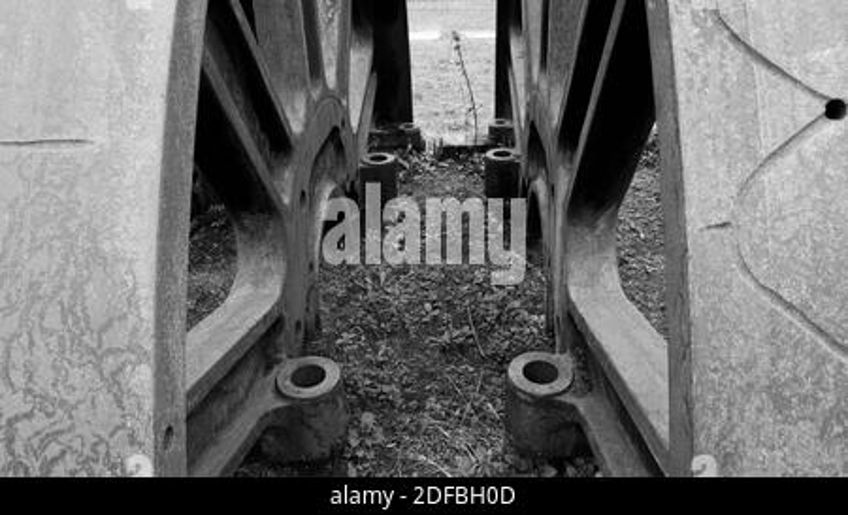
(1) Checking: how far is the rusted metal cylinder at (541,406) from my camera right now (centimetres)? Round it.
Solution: Roughly 217 cm from the viewpoint.
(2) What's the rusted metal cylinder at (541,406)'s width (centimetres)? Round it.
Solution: That'd be about 12 cm.
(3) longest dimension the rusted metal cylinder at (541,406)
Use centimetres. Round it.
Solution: I'd put the rusted metal cylinder at (541,406) at 19 cm.
